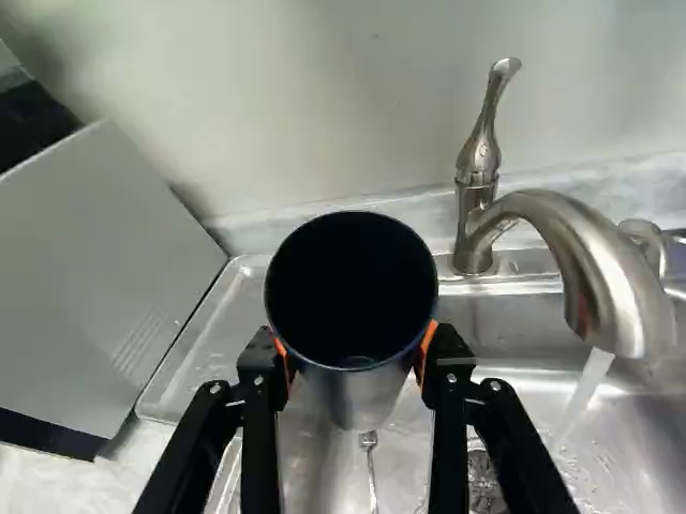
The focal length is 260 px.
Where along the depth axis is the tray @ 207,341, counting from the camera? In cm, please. 44.8
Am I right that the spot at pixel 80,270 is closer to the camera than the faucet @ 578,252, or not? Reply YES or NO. NO
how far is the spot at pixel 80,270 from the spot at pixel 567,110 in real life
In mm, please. 650
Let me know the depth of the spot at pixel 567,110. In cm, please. 32.2
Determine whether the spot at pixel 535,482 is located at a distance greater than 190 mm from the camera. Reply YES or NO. NO
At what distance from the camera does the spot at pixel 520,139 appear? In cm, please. 35.6
